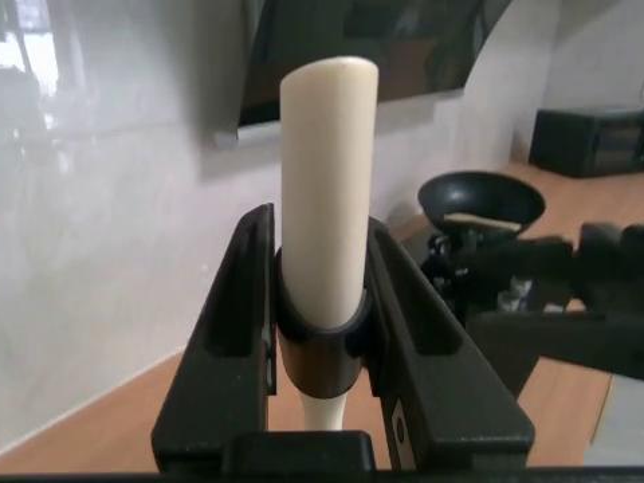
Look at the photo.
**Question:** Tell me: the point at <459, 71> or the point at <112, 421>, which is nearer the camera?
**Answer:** point at <112, 421>

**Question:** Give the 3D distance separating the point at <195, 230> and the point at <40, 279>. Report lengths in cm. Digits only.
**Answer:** 27.0

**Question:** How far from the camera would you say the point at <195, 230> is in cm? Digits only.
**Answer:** 77.1

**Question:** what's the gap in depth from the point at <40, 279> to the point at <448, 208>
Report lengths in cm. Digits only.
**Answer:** 55.7

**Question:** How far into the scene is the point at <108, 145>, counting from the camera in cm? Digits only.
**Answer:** 59.5

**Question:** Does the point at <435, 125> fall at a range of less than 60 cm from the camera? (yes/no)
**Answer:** No

